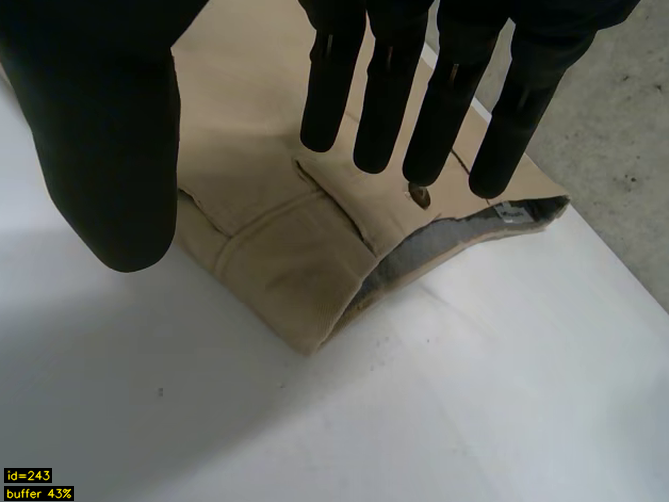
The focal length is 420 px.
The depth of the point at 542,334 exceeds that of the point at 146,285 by 140 mm.
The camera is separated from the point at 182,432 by 108 mm.
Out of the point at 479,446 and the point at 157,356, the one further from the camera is the point at 479,446.
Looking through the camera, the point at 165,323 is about 121 mm away.
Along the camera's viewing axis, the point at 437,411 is 165 mm out.
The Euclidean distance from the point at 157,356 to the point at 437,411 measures 107 mm.
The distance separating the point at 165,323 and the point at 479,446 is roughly 130 mm.
